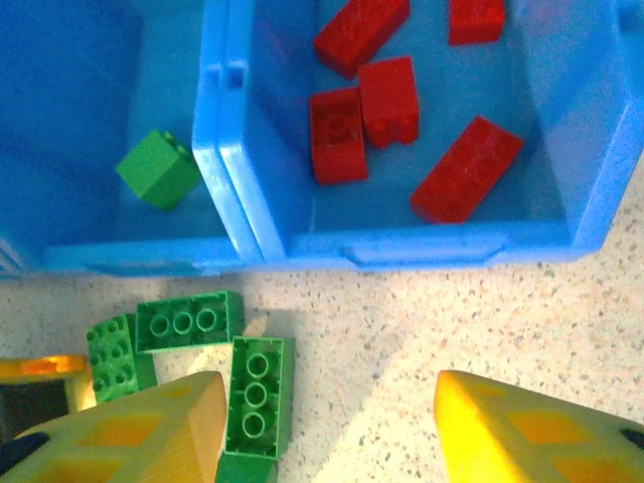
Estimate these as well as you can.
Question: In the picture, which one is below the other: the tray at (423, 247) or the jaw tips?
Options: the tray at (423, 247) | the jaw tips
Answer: the jaw tips

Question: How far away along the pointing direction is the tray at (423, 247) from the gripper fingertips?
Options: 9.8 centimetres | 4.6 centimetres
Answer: 9.8 centimetres

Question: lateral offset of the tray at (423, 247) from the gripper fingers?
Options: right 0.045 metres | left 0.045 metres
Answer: right 0.045 metres

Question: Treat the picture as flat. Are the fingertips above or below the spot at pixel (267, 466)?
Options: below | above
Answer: above

